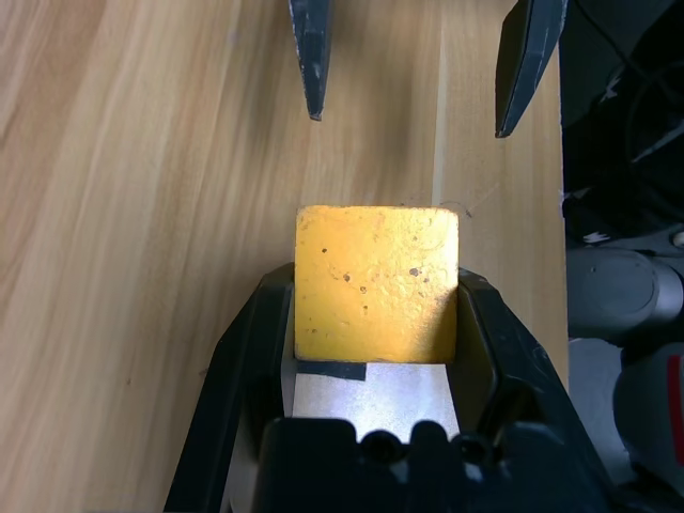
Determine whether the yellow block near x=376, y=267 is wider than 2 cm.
yep

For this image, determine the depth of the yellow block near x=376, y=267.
That's 105 mm.

